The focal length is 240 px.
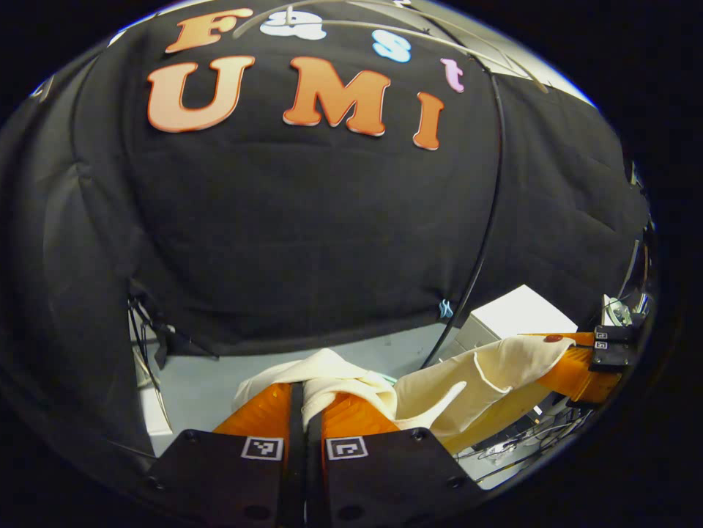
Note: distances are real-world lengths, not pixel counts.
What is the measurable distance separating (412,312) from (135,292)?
1310mm

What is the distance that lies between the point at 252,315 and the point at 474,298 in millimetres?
1017

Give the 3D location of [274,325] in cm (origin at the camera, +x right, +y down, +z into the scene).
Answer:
(-32.8, 30.7, 95.3)

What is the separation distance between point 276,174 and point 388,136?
16.35 inches

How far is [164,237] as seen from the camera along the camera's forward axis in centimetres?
61.0

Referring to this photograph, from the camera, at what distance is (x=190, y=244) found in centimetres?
65.4

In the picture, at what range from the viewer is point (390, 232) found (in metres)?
0.907

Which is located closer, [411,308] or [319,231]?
[319,231]

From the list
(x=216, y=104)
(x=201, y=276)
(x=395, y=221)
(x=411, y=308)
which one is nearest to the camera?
(x=216, y=104)

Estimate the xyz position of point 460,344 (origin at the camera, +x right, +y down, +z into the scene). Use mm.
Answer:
(391, 304, 706)

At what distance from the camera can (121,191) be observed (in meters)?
0.441

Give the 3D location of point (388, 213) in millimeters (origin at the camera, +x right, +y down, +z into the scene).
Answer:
(144, -215, 856)

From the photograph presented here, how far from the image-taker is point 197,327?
0.789 meters

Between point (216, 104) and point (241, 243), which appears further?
point (241, 243)

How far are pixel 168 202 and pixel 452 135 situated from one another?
1.114m

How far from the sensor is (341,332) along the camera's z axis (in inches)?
44.17

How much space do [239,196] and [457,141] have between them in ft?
2.963

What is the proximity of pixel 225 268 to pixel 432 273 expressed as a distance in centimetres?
93.1

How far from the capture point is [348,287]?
98.4cm

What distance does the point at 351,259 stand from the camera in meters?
0.917

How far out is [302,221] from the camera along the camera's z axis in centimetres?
76.6

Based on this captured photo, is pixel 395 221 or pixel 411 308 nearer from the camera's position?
pixel 395 221

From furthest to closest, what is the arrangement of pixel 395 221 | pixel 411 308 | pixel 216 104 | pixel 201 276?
pixel 411 308 → pixel 395 221 → pixel 201 276 → pixel 216 104
